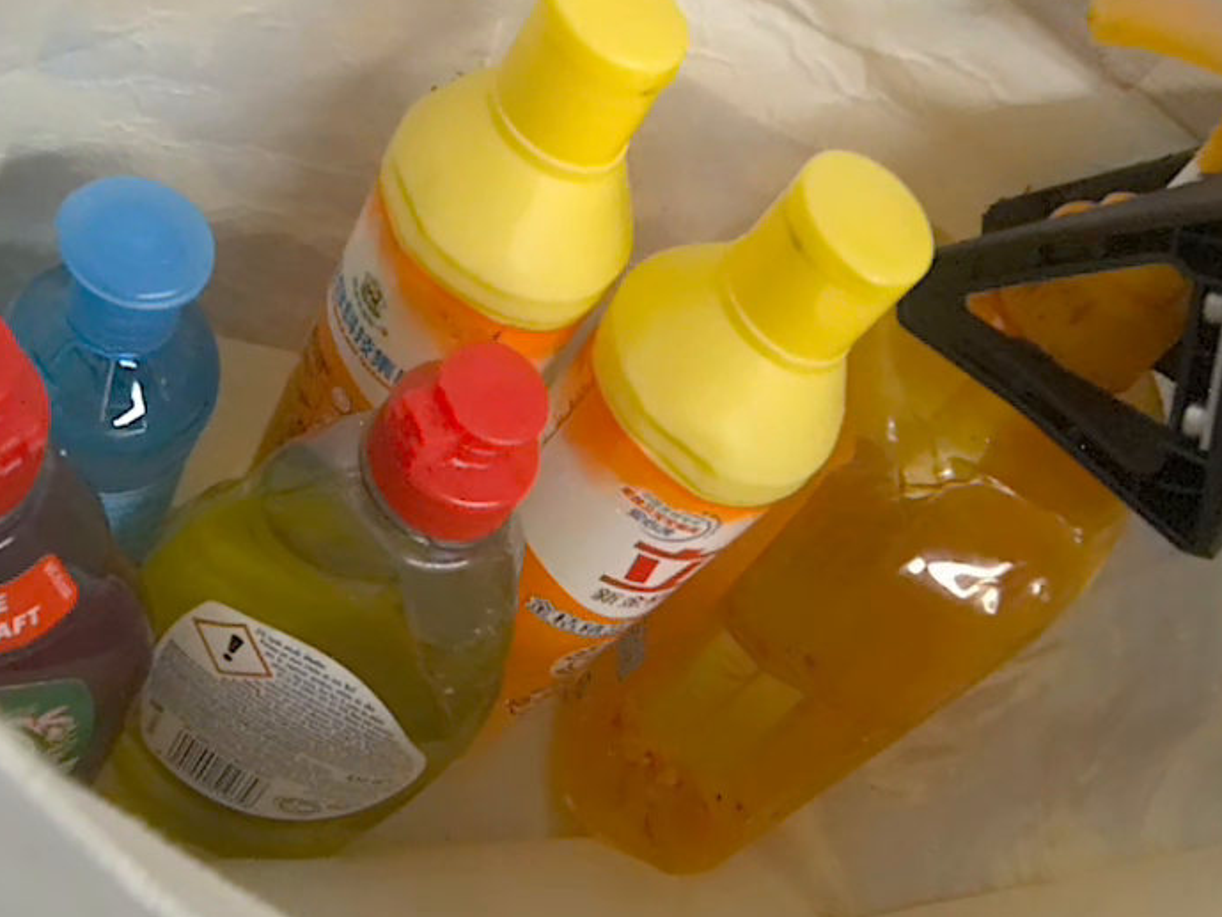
> In the horizontal range covered by the orange dish soap bottle at (953, 534) and the red cap at (456, 438), is the orange dish soap bottle at (953, 534) at the left or right end?
(A) left (B) right
B
> Moving a pointer leftward across the image, is the red cap at (456, 438) reached after the orange dish soap bottle at (953, 534)?
(A) yes (B) no
A
